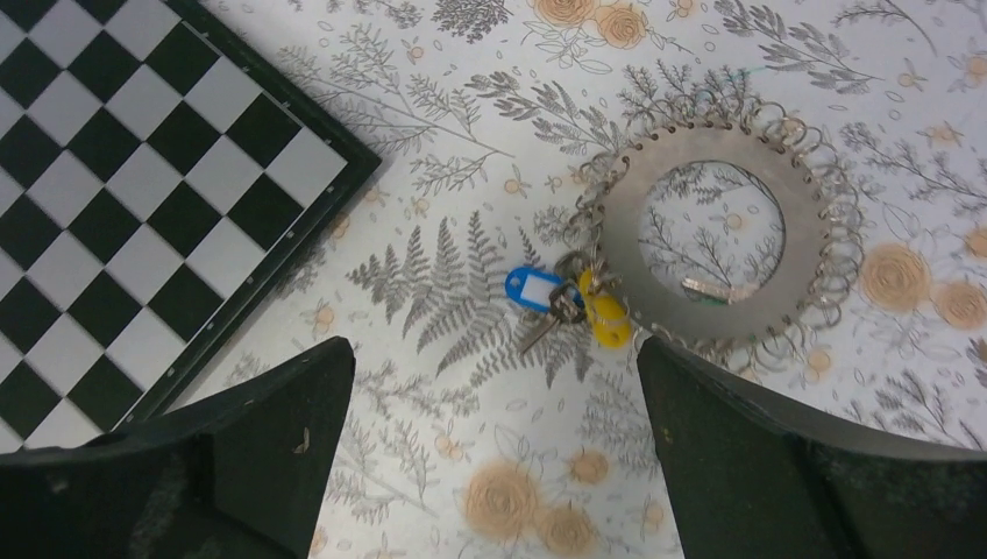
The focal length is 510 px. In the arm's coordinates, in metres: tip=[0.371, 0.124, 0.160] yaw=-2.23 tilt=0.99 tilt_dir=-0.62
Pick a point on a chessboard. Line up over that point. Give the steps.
Chessboard: pixel (183, 171)
Going straight down, the gripper lands at: (514, 344)
Offset right in the picture ≈ -0.198 m
Offset up in the picture ≈ 0.104 m
Picture right, in the arm's axes = (cos(yaw), sin(yaw)) = (cos(-2.23), sin(-2.23)) = (-0.612, -0.790)
Picture up, in the arm's axes = (-sin(yaw), cos(yaw)) = (0.790, -0.612)
Move = offset right · picture right + offset up · picture up = -0.198 · (-0.612, -0.790) + 0.104 · (0.790, -0.612) = (0.203, 0.093) m
Target = tip + move = (0.371, 0.124) + (0.203, 0.093) = (0.574, 0.217) m
Length of the move = √(0.203² + 0.093²) = 0.223 m
Lined up already (within 0.02 m)? 0.223 ≥ 0.02, so no
